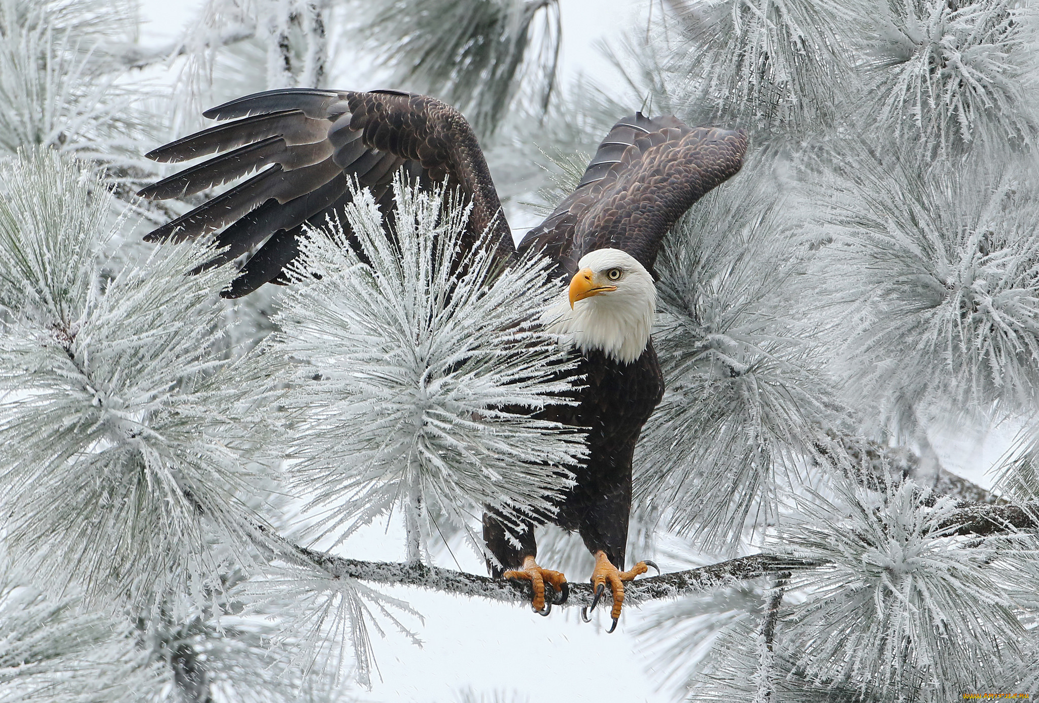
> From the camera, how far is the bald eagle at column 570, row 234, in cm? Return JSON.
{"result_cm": 158}
